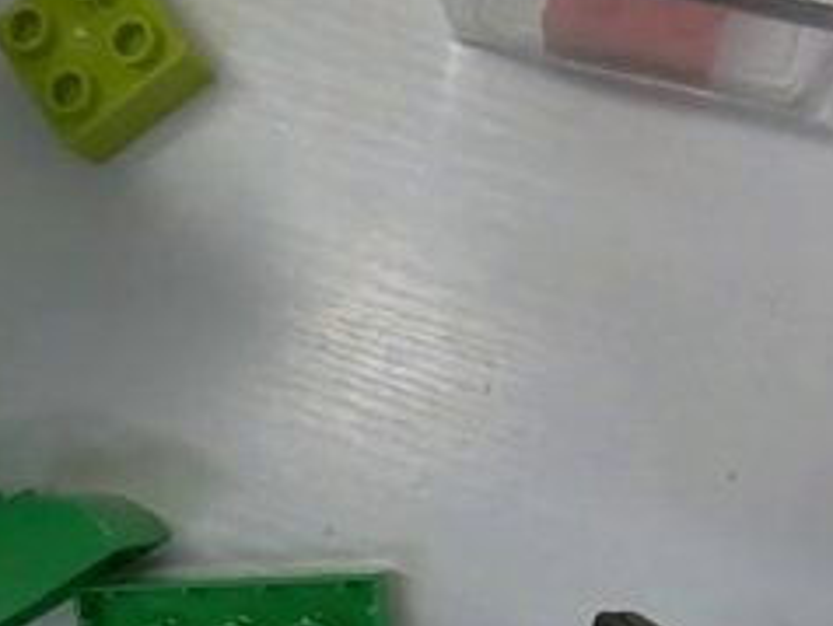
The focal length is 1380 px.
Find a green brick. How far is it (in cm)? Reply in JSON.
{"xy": [92, 47], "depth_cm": 27.4}
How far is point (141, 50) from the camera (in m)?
0.267
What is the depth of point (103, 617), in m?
0.285
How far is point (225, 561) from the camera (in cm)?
28.7
